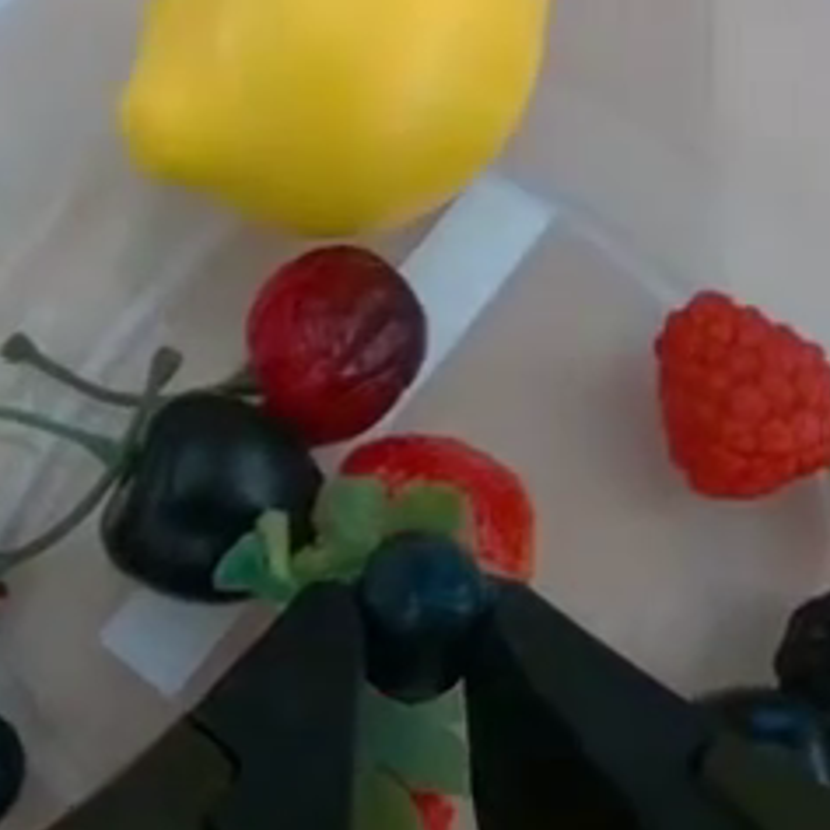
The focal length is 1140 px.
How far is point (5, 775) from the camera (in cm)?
12.9
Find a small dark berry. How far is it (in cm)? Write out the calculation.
Location: (425, 590)
Edge pixels: (385, 691), (448, 539)
Size in the image = √((448 − 385)² + (691 − 539)²) = 165 px
True size ≈ 1.5 cm
Depth = focal length × true size / size in the image = 1140 × 1.5 / 165 = 10.4 cm
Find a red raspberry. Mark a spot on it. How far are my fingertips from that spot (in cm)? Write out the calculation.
Where the fingertips would meet: pixel (413, 641), depth ≈ 11.0 cm
Red raspberry: pixel (744, 376), depth ≈ 14.3 cm
Forward = object depth − fingertip depth = 14.3 − 11.0 = 3.3 cm
Right of the fingertips ≈ 4.5 cm
Down from the fingertips ≈ -2.7 cm
Straight-line distance = √(forward² + right² + down²) = √(3.3² + 4.5² + (-2.7)²) = 6.2 cm
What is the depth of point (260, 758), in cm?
7.0
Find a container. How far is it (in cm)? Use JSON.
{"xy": [793, 155], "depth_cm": 18.1}
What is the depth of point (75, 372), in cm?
15.6
